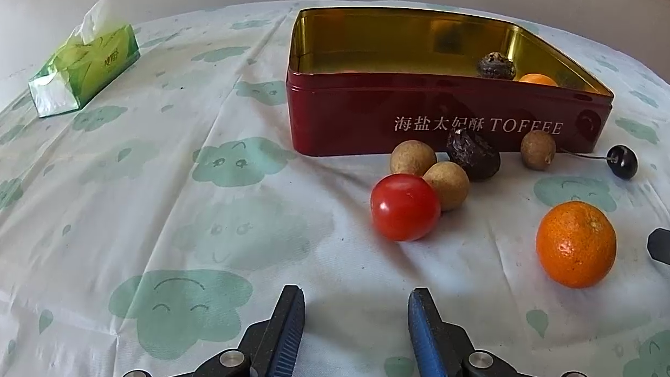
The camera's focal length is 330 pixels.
If a hook dragged the dark wrinkled fruit at x=468, y=149 horizontally until it reached the nearer side edge of the picture, would it move left or right?
A: right B: left
Answer: A
To slide the dark wrinkled fruit at x=468, y=149 to the nearest side edge of the photo, which way should it move, left or right?
A: left B: right
Answer: B
